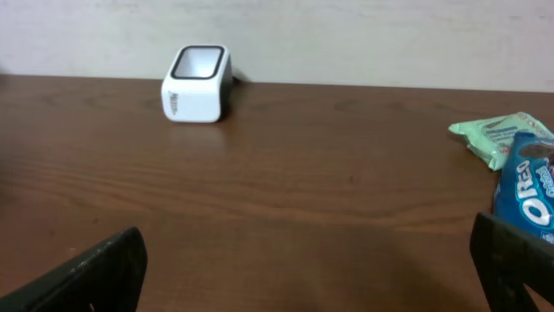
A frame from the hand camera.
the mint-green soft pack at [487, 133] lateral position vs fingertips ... 236 mm right
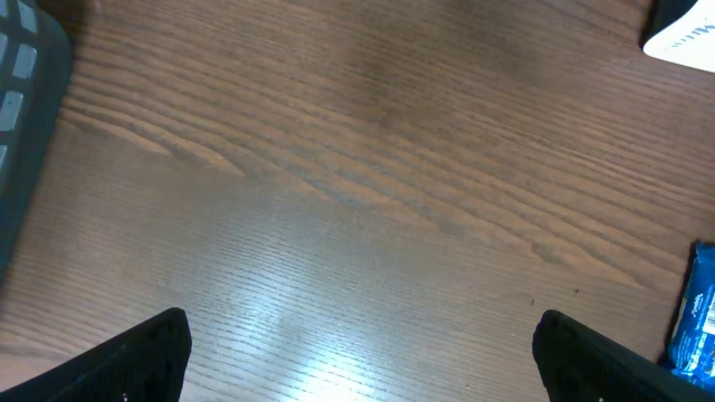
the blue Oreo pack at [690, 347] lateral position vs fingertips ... 268 mm right
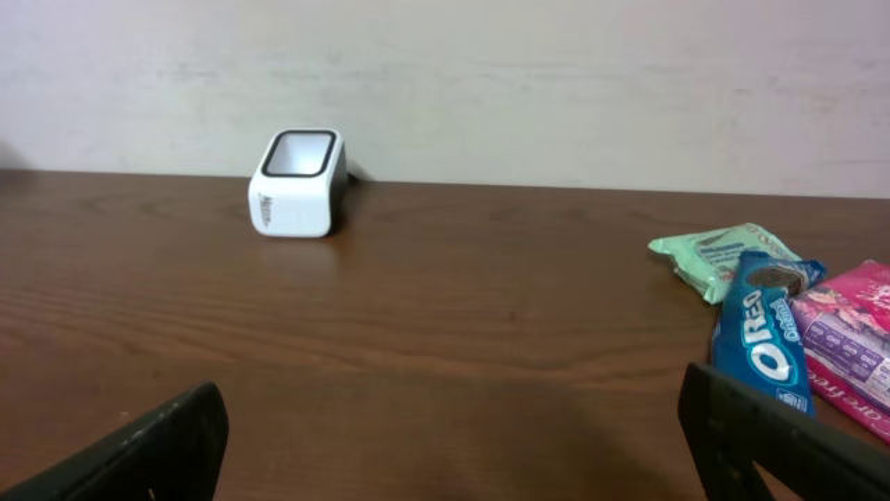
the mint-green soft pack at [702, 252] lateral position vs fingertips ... 236 mm right
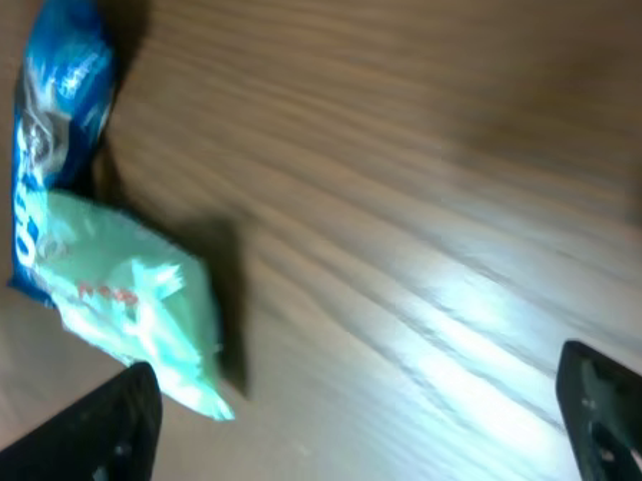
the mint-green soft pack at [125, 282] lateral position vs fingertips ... 92 mm left
